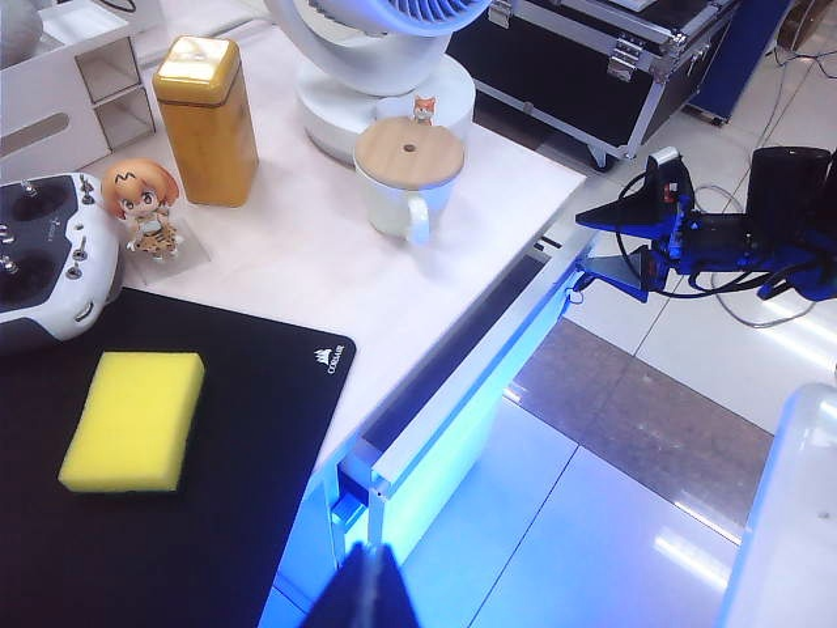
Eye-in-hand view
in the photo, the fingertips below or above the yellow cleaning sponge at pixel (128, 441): below
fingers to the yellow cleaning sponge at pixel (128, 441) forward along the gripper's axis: 24.3 cm
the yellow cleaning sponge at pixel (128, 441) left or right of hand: left
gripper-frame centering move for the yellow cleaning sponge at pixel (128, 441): 19.5 cm left, 18.9 cm down
